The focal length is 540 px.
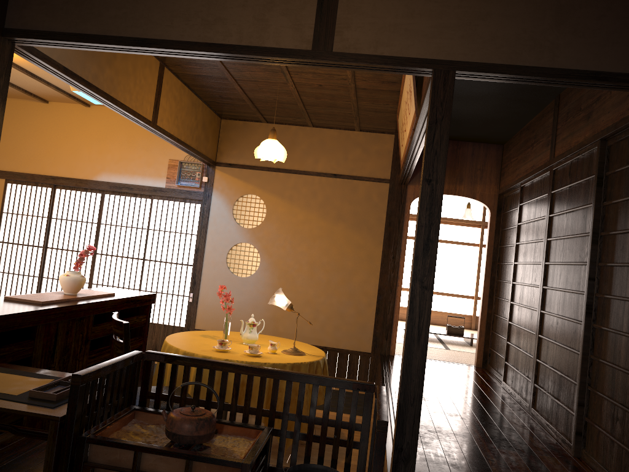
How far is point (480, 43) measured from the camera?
8.54ft

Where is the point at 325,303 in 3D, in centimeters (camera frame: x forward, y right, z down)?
(645, 13, 98)

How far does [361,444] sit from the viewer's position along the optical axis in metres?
2.47

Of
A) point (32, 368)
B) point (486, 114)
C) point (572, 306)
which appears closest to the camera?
point (32, 368)

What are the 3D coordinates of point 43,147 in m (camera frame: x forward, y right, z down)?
(7.00, -3.49, -0.94)

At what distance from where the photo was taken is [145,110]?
4.67 m

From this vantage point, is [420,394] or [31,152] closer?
[420,394]

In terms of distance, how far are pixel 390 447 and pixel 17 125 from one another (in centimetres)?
632

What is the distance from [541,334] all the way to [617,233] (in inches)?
54.1

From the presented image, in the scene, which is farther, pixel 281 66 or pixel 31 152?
pixel 31 152

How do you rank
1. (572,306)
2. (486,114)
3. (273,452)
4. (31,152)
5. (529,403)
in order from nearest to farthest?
1. (572,306)
2. (273,452)
3. (529,403)
4. (486,114)
5. (31,152)

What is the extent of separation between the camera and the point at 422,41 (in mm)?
2631

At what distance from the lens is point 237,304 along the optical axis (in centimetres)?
657

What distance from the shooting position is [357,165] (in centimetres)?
654

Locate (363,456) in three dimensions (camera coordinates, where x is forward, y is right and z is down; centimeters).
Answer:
(246, 22, 107)

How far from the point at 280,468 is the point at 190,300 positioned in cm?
432

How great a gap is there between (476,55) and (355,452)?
10.2 ft

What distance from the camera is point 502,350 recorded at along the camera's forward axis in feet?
18.6

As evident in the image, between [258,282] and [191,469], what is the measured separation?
4622 millimetres

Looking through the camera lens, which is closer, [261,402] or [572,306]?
[261,402]

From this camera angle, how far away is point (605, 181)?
347 centimetres

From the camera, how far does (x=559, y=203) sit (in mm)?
4208

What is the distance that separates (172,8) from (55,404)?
1.94 metres
